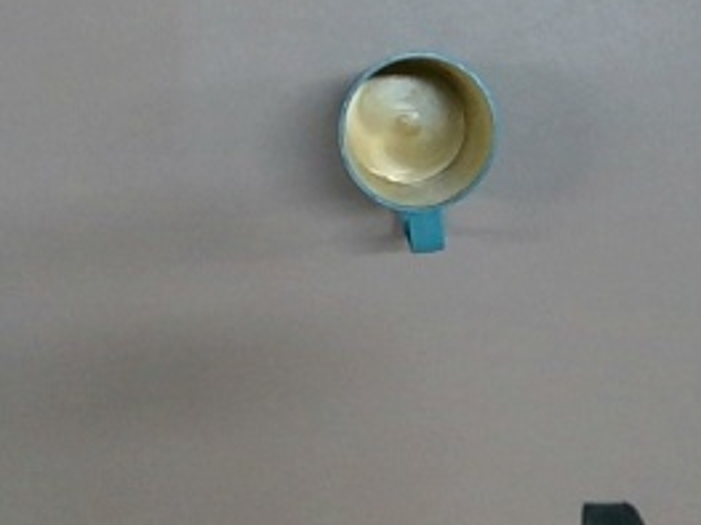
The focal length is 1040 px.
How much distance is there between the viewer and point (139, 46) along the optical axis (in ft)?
1.971

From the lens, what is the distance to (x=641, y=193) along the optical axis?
2.032ft

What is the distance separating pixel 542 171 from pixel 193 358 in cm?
23.8

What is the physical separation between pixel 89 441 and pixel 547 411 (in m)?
0.280

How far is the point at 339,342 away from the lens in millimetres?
633

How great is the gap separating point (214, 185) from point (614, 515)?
488mm

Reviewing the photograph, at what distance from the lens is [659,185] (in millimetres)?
619

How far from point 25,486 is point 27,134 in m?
0.215

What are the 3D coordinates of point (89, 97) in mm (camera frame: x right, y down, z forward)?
(-155, -98, 606)

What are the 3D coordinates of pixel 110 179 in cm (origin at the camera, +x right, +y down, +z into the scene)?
(-14.3, -5.0, 61.5)

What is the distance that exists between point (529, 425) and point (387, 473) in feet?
0.299

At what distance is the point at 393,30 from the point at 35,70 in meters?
0.213

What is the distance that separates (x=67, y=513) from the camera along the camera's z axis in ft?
2.131

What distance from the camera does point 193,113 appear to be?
1.995 feet

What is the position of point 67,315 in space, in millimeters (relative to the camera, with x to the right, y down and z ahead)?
(-170, 31, 628)

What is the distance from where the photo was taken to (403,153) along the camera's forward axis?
0.611m

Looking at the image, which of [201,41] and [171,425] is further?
[171,425]

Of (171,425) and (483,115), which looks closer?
(483,115)

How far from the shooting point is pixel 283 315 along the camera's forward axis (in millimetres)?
630

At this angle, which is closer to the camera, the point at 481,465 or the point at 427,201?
the point at 427,201

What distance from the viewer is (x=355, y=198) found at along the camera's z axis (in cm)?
61.8
